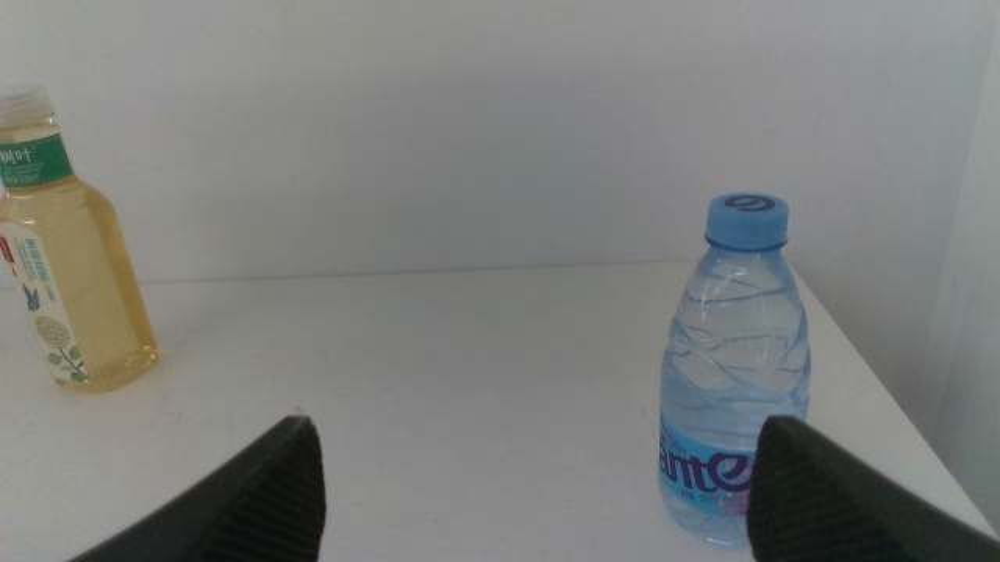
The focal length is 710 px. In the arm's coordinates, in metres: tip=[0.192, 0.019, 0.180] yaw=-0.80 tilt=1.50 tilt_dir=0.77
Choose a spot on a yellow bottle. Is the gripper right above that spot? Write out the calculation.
Yellow bottle: at (63, 252)
Where the gripper would land: below the picture
Offset right in the picture ≈ -0.290 m
Offset up in the picture ≈ 0.325 m
Picture right, in the arm's axes = (cos(yaw), sin(yaw)) = (cos(-0.80), sin(-0.80)) = (0.697, -0.717)
Picture up, in the arm's axes = (-sin(yaw), cos(yaw)) = (0.717, 0.697)
Move = offset right × picture right + offset up × picture up = -0.290 × (0.697, -0.717) + 0.325 × (0.717, 0.697) = (0.031, 0.434) m
New position = tip + move = (0.192, 0.019) + (0.031, 0.434) = (0.223, 0.453) m
Distance to move = √(0.031² + 0.434²) = 0.435 m
Lined up (within 0.02 m)? 0.435 ≥ 0.02, so no
